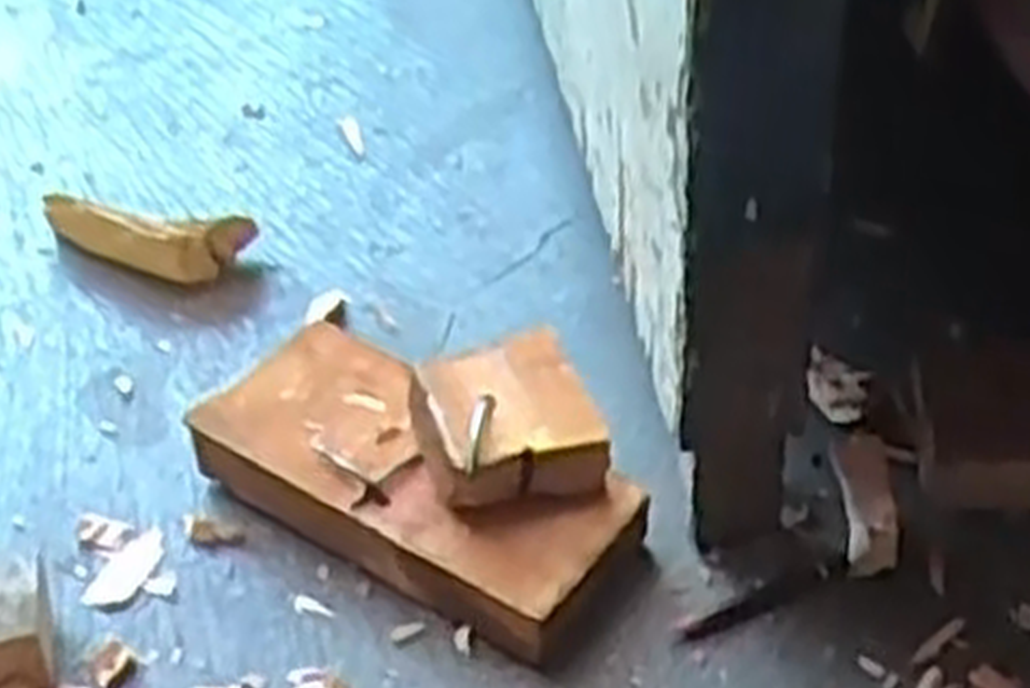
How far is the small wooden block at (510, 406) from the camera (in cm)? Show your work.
Opposite edges: (422, 456), (596, 404)
Real size ≈ 7.2 cm
Size in the image = √((596 - 422)² + (456 - 404)²) = 182 px
Focal length ≈ 1620 px
Distance from the camera = focal length · real size / size in the image = 1620 · 7.2 / 182 = 64.1 cm
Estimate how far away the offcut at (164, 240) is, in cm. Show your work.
Opposite edges: (42, 208), (258, 235)
Real size ≈ 10.4 cm
Size in the image = √((258 - 42)² + (235 - 208)²) = 218 px
Distance from the camera = focal length · real size / size in the image = 1620 · 10.4 / 218 = 77.3 cm
